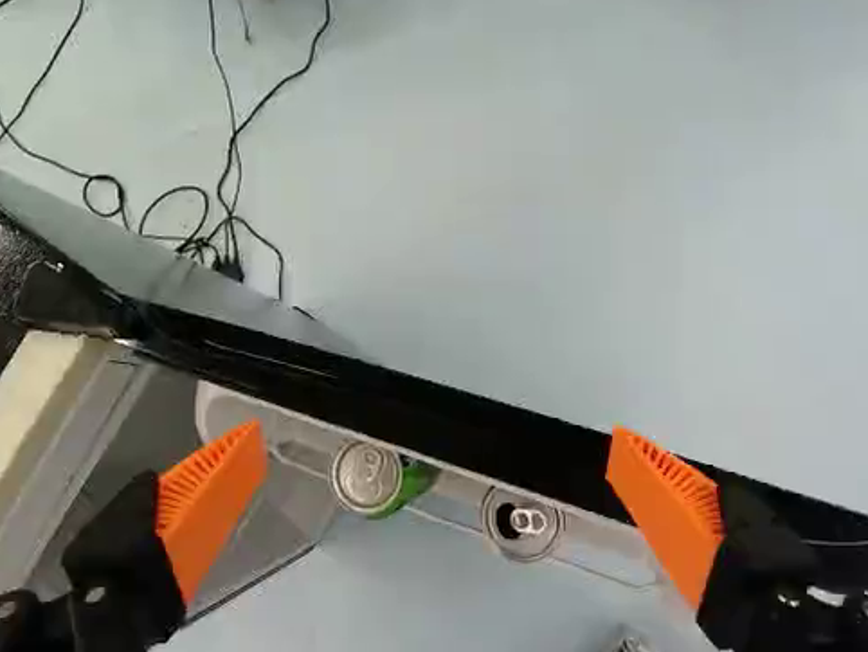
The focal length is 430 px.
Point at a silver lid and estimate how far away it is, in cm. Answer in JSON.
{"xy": [366, 472], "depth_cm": 30.0}
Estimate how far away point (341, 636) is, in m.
0.98
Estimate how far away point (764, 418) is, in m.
0.90
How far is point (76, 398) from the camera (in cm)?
31.0
